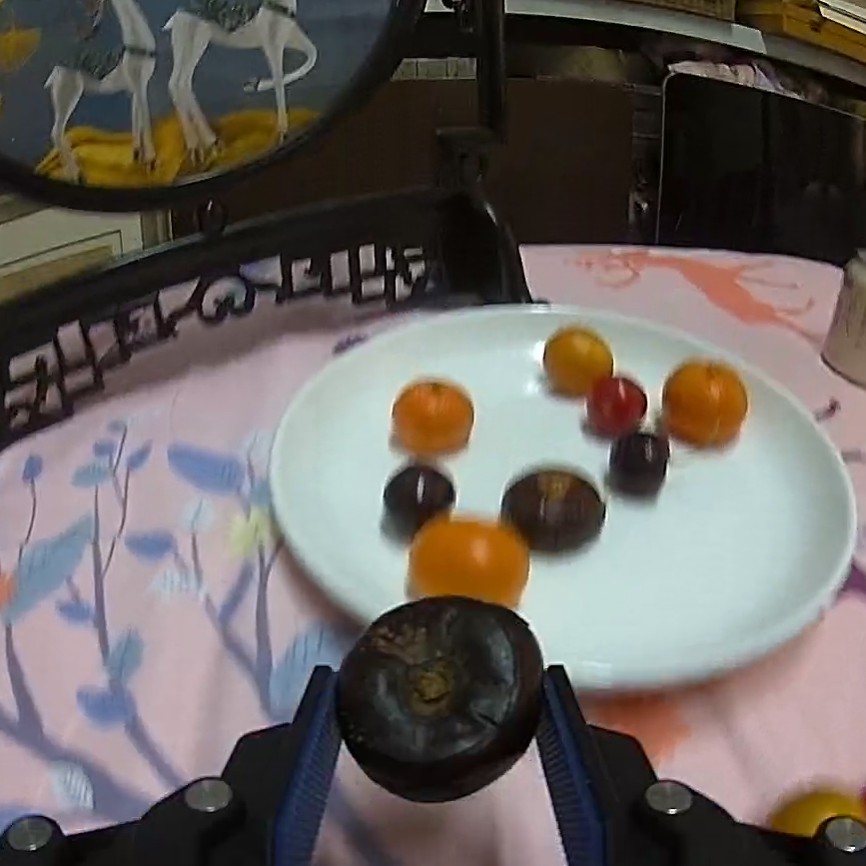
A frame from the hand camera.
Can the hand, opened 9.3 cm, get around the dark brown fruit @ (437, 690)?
yes
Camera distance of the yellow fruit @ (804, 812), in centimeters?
13.4 cm
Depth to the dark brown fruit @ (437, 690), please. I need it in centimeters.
10.8 cm
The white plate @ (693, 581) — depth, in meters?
0.227 m
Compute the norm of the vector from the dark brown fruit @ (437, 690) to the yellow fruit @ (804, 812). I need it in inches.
4.6 in
